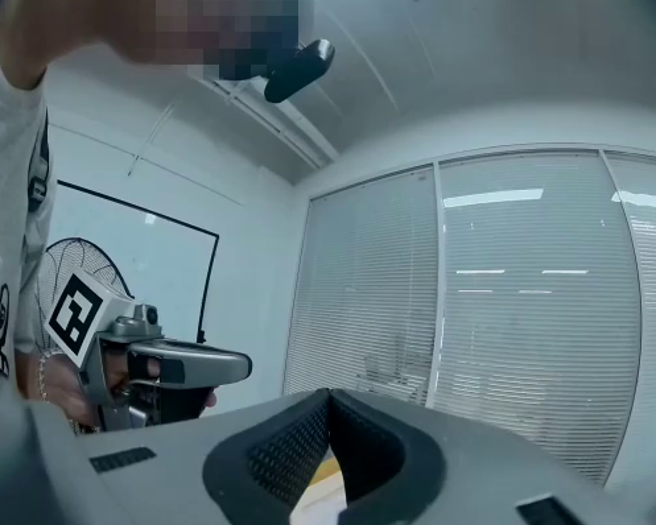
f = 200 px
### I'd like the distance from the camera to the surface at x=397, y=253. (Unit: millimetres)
1281 mm, roughly.

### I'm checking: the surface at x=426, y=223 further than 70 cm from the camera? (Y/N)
Y

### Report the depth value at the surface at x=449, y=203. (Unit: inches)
It's roughly 46 in from the lens.

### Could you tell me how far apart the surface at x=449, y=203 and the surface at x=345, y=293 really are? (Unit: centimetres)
Just about 93 cm.

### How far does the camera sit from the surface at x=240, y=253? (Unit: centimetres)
Approximately 161 cm.

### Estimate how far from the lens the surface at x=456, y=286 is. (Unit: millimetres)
Approximately 1017 mm.

